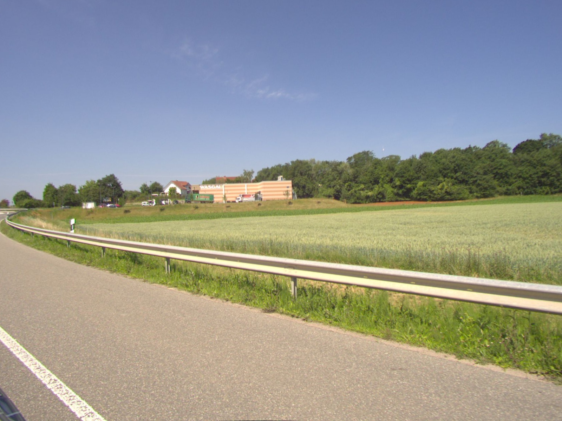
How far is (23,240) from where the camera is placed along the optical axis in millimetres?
19137

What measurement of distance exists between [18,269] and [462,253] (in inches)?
530

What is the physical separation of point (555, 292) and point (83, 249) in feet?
50.5

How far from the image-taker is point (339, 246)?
14.5m

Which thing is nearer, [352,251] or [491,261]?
[491,261]

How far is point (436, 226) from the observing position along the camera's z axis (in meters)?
24.6

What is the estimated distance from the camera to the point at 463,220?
2704 cm

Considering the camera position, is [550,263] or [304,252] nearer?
[550,263]

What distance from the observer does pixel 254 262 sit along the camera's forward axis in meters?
14.9

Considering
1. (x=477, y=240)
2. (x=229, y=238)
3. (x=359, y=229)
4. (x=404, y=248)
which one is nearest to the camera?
(x=404, y=248)

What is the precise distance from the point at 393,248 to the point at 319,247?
10.5 ft

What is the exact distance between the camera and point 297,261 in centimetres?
1482

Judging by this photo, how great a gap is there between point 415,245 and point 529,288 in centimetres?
419

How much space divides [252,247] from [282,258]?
2953 millimetres

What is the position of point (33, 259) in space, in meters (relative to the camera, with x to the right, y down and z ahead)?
(-8.86, 1.70, 12.08)

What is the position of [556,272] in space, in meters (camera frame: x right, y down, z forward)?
(7.53, 1.66, 10.03)

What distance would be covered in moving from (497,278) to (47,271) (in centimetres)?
1276

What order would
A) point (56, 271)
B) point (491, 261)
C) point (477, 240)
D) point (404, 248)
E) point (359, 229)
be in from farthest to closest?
point (359, 229), point (477, 240), point (404, 248), point (491, 261), point (56, 271)

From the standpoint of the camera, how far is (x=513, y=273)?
34.9 feet

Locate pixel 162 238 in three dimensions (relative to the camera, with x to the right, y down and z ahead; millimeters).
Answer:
(-8474, 1926, 24528)

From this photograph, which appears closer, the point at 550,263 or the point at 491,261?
the point at 550,263

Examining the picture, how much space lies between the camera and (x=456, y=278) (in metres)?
10.8

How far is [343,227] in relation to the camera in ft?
83.3
